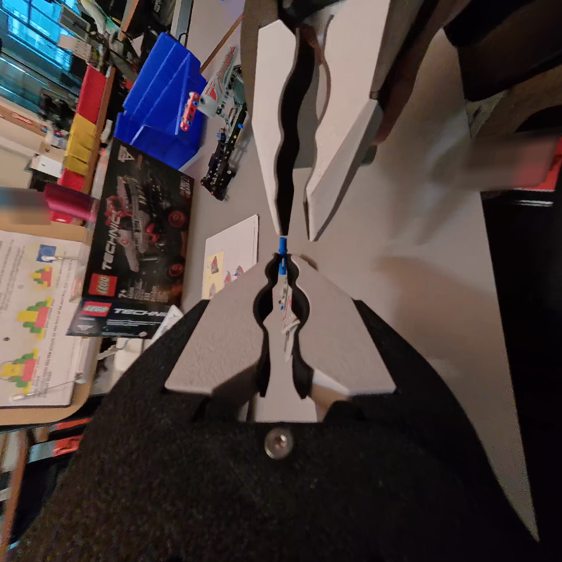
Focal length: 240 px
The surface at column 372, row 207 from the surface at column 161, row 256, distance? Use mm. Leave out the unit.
351
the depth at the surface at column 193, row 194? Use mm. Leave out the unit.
471
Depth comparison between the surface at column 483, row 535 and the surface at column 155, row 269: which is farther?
surface at column 155, row 269
